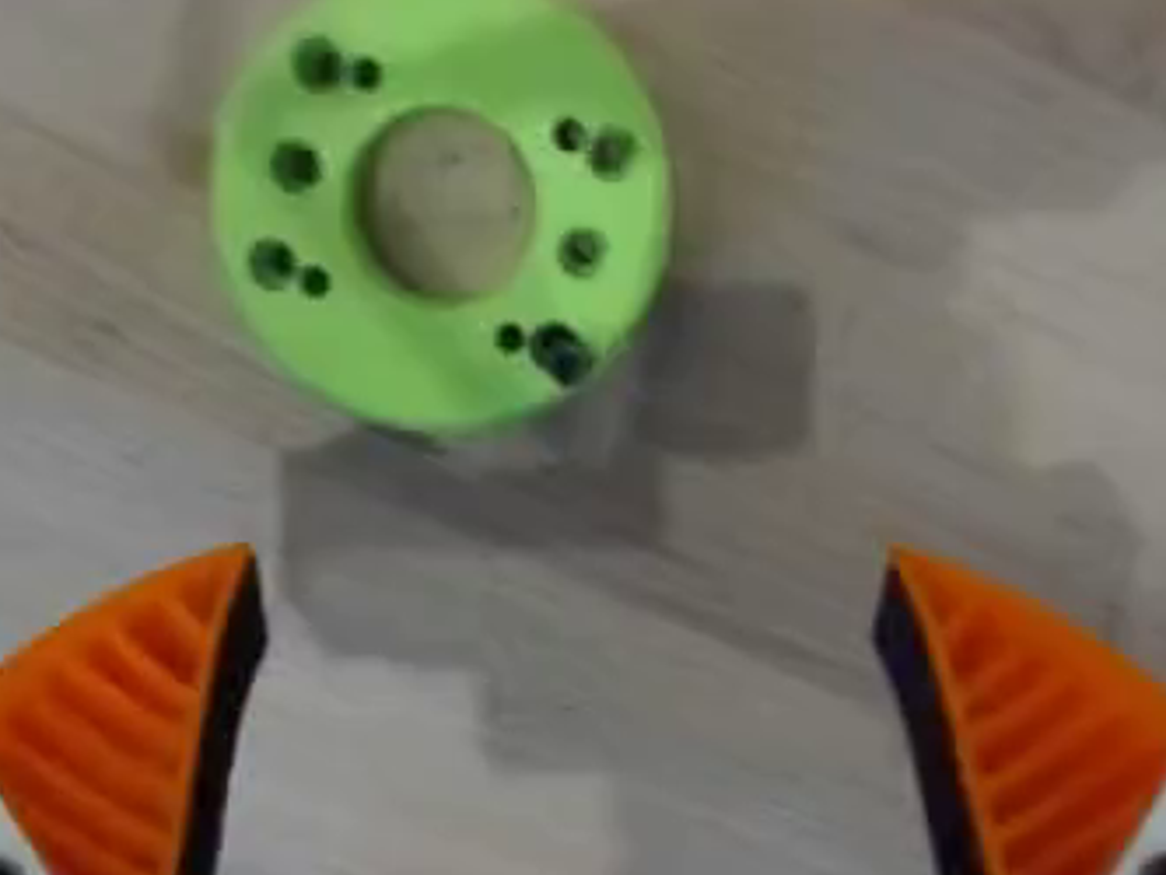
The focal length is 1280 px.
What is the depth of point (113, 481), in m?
0.291
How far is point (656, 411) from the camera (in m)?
0.283
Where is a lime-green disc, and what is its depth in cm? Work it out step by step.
Pixel: (432, 40)
Endpoints: (215, 199), (667, 199)
Apparent span = 667 − 215 = 452 px
Physical span ≈ 8.9 cm
Depth = focal length × physical span ÷ apparent span = 1280 × 8.9 ÷ 452 = 25.2 cm
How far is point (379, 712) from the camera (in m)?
0.305
